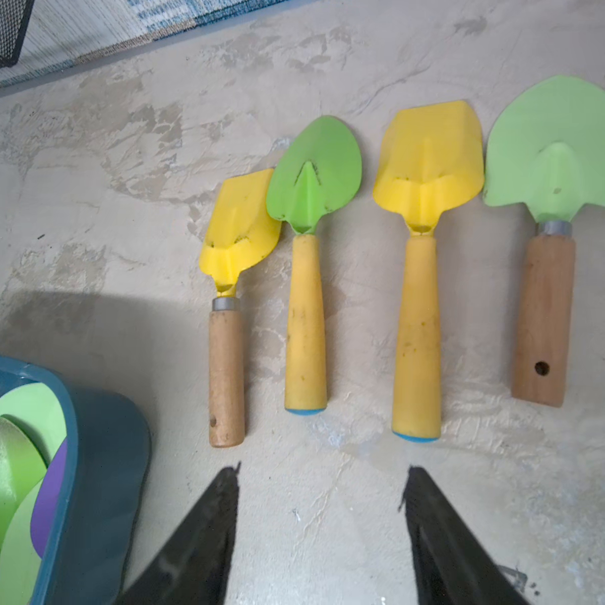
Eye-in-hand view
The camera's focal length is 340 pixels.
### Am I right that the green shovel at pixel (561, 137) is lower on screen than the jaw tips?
No.

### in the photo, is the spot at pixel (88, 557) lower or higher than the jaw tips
Lower.

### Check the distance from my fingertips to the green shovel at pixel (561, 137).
22.1 centimetres.

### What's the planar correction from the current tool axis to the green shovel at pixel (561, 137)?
Right 13.7 centimetres, up 7.9 centimetres.

